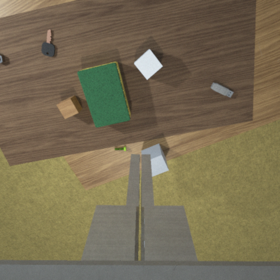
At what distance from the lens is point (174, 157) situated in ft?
1.53

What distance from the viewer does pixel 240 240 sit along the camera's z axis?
1690 millimetres

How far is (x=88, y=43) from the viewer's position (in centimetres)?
36.9

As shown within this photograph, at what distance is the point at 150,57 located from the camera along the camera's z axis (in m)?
0.35

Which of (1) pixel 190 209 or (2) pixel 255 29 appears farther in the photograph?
(1) pixel 190 209

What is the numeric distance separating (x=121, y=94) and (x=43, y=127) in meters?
0.19

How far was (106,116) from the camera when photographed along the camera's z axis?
38.7 centimetres

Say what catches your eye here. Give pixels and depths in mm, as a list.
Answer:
- sponge (105, 94): 370 mm
- bolt (121, 148): 450 mm
- USB stick (221, 90): 396 mm
- key (48, 45): 367 mm
- block (156, 159): 407 mm
- cube (148, 64): 352 mm

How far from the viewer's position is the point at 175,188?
146.5cm

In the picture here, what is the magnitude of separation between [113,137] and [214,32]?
0.916 feet

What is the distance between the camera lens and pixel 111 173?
19.02 inches

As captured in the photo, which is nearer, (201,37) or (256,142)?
(201,37)

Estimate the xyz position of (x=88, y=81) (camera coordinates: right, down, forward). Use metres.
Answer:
(-0.091, -0.102, 0.361)

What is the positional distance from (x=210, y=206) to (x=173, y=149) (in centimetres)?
126.8

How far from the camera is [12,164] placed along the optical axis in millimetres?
470

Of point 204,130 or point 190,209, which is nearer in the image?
point 204,130

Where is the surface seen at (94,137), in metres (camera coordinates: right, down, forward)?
(-0.098, -0.004, 0.445)
